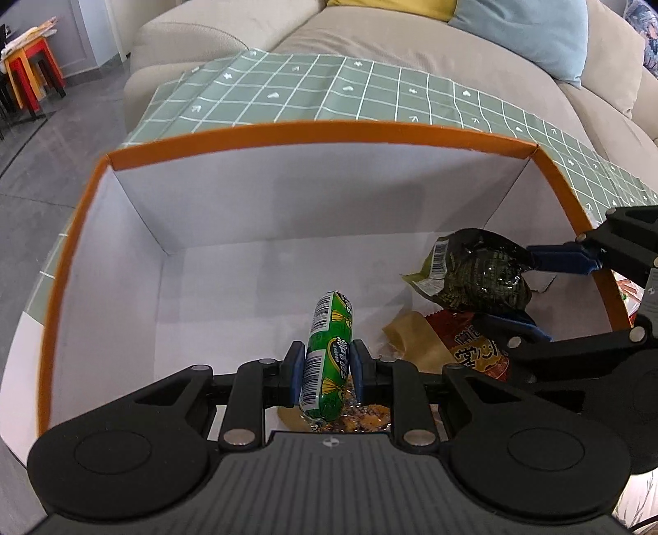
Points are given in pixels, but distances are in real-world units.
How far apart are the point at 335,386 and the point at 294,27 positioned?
75.2 cm

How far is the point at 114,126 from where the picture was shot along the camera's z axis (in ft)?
3.19

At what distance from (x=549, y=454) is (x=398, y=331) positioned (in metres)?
0.16

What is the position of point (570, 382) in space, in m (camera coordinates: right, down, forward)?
(0.088, 0.039, 0.082)

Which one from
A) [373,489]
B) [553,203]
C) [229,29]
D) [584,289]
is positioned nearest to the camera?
[373,489]

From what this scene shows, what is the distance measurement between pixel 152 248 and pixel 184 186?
6.8 centimetres

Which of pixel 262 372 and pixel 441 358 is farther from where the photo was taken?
pixel 441 358

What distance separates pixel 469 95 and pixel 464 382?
1.663ft

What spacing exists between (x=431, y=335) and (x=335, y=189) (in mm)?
115

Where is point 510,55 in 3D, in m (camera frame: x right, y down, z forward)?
(0.475, -0.580, 0.548)

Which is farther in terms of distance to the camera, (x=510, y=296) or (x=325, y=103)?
(x=325, y=103)

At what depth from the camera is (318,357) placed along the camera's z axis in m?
0.14

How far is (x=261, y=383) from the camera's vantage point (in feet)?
0.29

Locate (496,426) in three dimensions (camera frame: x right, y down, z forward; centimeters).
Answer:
(3.8, 3.5, 5.7)

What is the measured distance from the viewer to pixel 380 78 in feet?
1.32

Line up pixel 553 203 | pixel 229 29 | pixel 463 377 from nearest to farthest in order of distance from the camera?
1. pixel 463 377
2. pixel 553 203
3. pixel 229 29

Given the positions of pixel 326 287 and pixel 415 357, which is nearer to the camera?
pixel 415 357

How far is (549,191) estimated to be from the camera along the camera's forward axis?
16.9 cm

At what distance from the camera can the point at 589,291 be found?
140 mm

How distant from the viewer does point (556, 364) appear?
0.307 ft

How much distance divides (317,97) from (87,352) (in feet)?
1.25

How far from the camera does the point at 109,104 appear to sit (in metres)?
1.06

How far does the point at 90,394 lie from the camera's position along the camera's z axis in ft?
0.36
